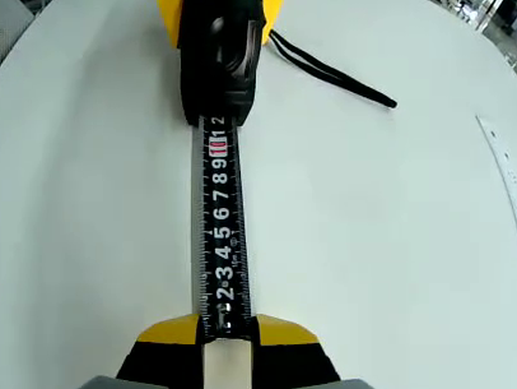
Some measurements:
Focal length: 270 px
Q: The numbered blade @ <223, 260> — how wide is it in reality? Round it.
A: 2 centimeters
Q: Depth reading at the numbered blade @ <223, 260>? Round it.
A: 12 centimeters
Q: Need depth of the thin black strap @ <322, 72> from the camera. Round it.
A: 20 centimeters
